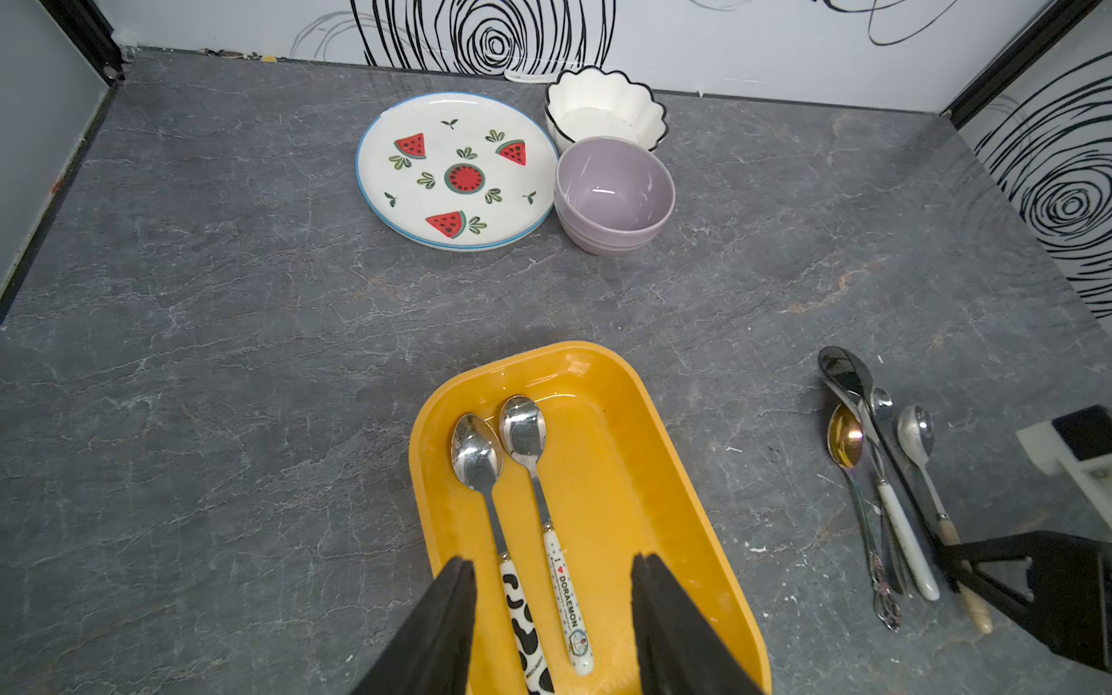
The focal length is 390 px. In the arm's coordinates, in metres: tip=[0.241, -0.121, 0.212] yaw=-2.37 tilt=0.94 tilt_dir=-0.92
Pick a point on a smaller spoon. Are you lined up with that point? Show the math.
Smaller spoon: pixel (843, 430)
Where the gripper would land if it went straight down: (505, 562)
Error right in the picture ≈ 0.294 m
Error up in the picture ≈ 0.098 m
Picture right, in the arm's axes = (cos(yaw), sin(yaw)) = (cos(-2.37), sin(-2.37)) = (-0.717, -0.697)
Picture up, in the arm's axes = (-sin(yaw), cos(yaw)) = (0.697, -0.717)
Move = error right × picture right + error up × picture up = 0.294 × (-0.717, -0.697) + 0.098 × (0.697, -0.717) = (-0.142, -0.275) m
New position = tip + move = (0.241, -0.121) + (-0.142, -0.275) = (0.099, -0.396) m
Distance to move = √((-0.142)² + (-0.275)²) = 0.309 m
Lined up (within 0.02 m)? 0.309 ≥ 0.02, so no
